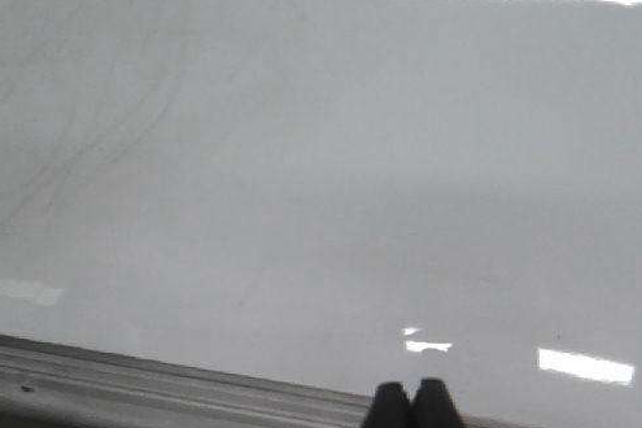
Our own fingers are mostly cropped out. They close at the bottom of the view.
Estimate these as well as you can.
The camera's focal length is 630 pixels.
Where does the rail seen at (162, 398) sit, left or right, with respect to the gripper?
For the rail seen at (162, 398), it's left.
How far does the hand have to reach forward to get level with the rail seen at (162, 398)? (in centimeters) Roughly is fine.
The rail seen at (162, 398) is 4cm ahead.
